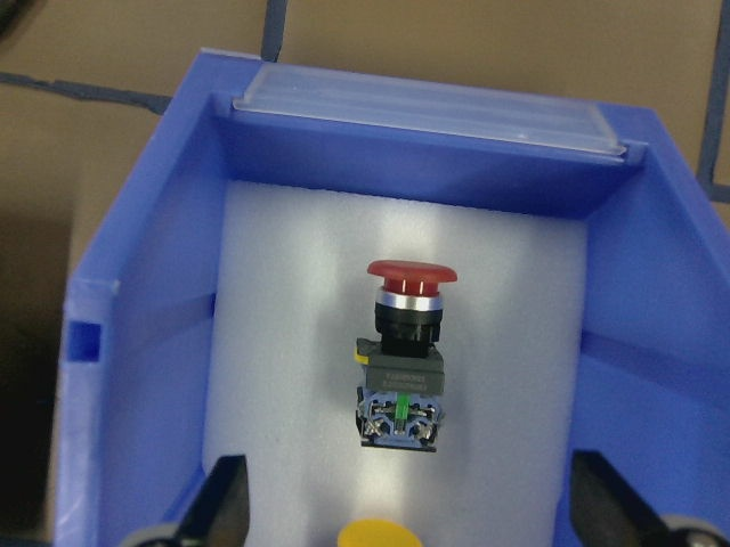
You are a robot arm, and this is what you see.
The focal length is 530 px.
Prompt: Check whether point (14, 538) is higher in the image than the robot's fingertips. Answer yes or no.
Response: no

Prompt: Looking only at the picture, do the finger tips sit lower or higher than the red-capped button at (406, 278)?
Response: lower

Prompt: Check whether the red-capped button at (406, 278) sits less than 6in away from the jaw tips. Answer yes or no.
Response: yes

